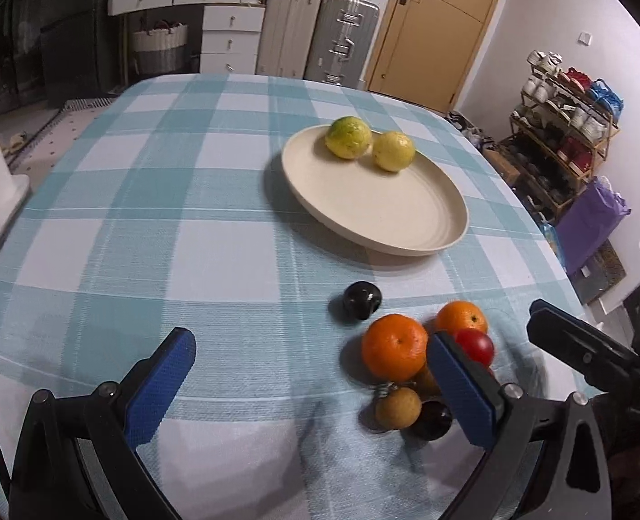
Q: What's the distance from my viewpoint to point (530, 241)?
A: 35.1 cm, roughly.
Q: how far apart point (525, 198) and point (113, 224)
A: That's roughly 202.9 cm.
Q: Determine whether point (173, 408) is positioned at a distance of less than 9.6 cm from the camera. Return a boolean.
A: False
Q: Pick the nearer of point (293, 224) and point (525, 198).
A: Point (293, 224) is in front.
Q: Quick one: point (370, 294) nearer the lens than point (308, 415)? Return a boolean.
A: False
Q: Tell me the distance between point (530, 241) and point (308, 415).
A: I'd say 41.7 cm.
